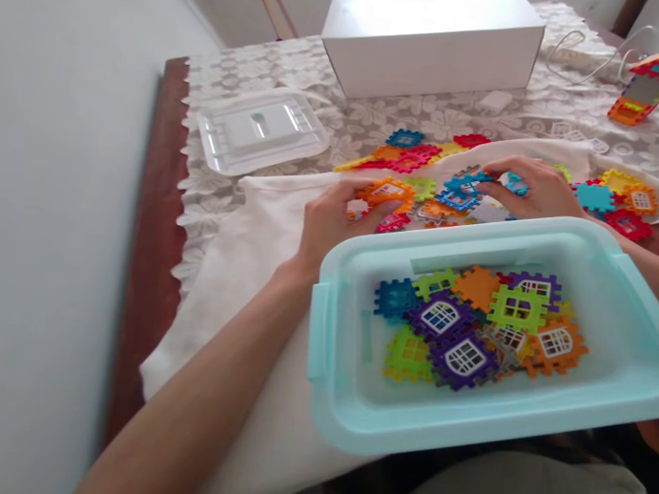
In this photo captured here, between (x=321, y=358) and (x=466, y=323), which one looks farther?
(x=466, y=323)

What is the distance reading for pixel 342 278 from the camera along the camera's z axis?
0.260 meters

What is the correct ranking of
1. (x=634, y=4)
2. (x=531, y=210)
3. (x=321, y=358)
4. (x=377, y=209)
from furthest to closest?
(x=634, y=4) → (x=377, y=209) → (x=531, y=210) → (x=321, y=358)

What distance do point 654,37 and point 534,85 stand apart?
196.5 cm

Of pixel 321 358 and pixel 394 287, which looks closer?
pixel 321 358

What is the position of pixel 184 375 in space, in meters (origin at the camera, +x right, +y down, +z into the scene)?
(-0.107, 0.134, 0.315)

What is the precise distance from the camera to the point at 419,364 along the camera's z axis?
296 mm

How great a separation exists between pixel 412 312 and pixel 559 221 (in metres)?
0.181

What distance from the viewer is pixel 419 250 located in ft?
0.915

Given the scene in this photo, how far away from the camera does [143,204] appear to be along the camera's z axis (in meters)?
0.559

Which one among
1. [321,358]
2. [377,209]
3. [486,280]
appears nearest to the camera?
[321,358]

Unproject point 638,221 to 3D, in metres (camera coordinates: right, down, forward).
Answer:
(0.380, -0.036, 0.282)

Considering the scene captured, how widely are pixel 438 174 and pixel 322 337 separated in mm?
306

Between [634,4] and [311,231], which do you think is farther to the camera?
[634,4]

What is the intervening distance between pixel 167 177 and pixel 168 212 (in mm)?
91

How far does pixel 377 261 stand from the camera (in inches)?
12.14

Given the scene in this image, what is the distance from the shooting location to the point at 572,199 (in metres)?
0.243

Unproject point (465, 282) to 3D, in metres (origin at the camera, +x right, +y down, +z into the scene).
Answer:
(0.137, 0.052, 0.295)

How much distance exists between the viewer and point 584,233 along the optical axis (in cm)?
20.0

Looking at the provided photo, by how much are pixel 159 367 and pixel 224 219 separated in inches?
8.57

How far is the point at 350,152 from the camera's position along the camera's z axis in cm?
48.0

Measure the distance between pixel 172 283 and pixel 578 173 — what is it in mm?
562

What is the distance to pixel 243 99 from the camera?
0.619 metres
